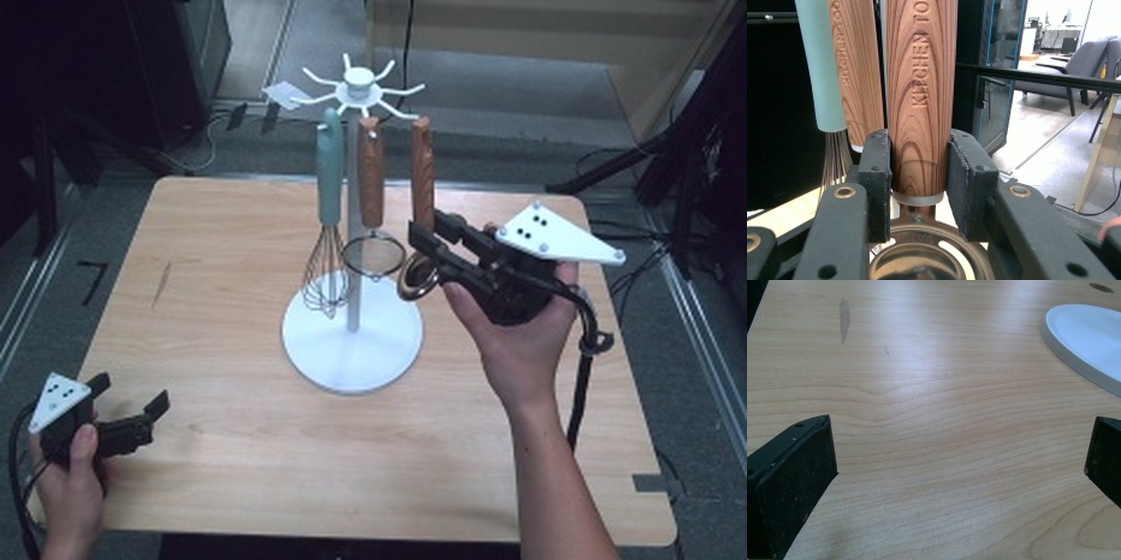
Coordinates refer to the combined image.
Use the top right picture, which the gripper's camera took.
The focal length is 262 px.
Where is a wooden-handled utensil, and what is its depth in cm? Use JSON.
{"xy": [922, 95], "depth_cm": 8.5}
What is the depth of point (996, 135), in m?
2.099
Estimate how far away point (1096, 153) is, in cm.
133.2
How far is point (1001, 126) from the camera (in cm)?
213.0
